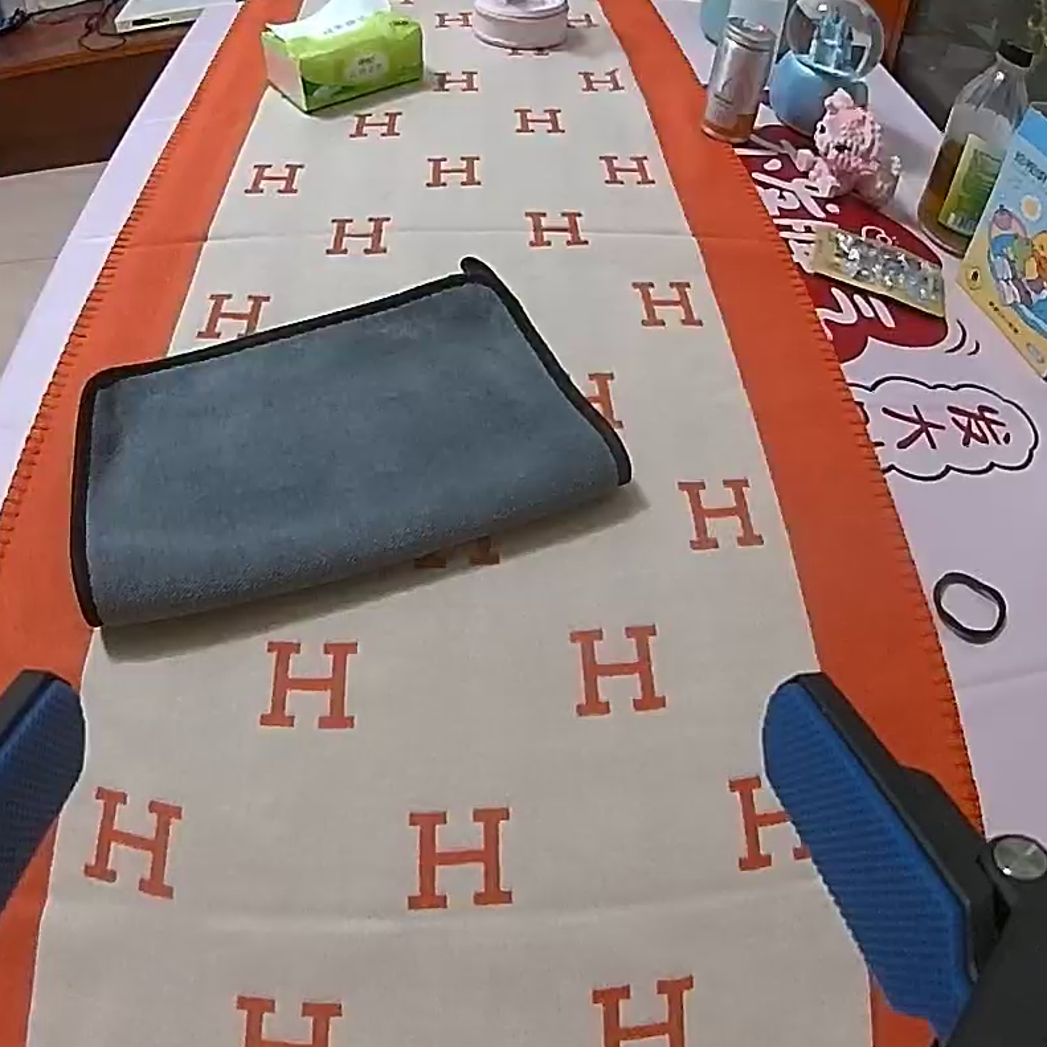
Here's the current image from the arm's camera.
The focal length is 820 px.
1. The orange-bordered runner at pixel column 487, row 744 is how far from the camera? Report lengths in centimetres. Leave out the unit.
36.0
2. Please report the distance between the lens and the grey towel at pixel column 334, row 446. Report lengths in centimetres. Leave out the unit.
45.7
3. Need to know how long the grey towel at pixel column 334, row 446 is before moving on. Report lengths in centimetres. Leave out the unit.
29.7
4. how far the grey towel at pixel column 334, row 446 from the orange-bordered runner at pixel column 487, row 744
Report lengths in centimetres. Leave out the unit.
18.7
